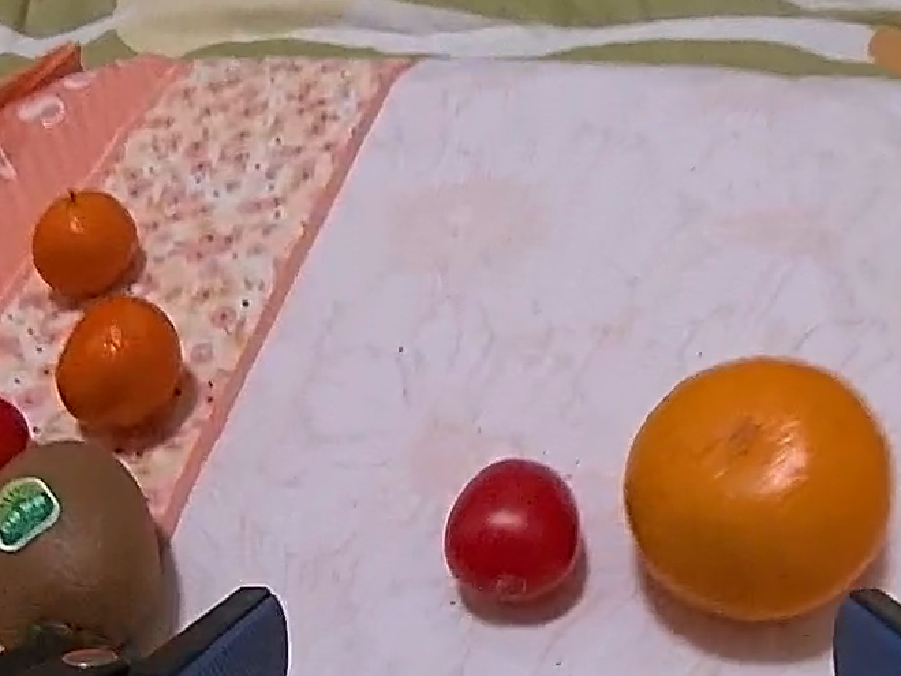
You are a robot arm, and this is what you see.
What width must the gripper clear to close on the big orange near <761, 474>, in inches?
2.2 inches
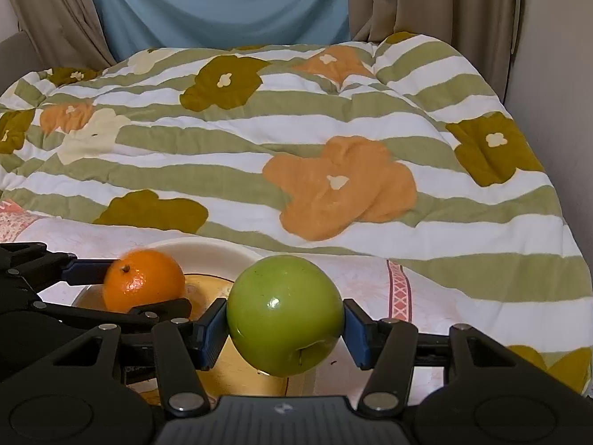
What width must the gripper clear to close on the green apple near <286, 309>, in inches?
1.8 inches
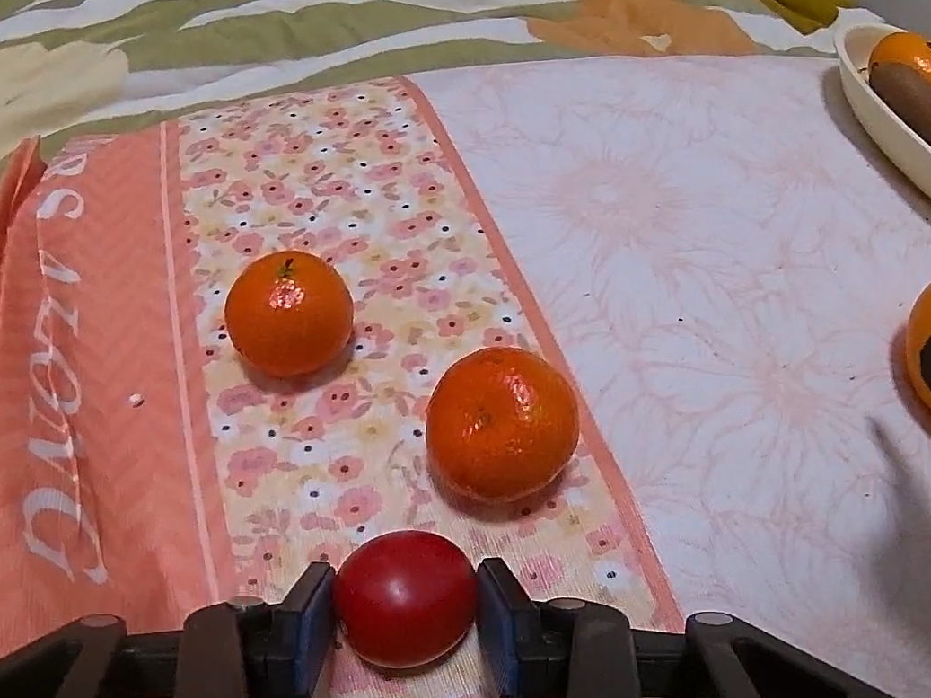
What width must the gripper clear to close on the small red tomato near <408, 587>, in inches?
1.2 inches
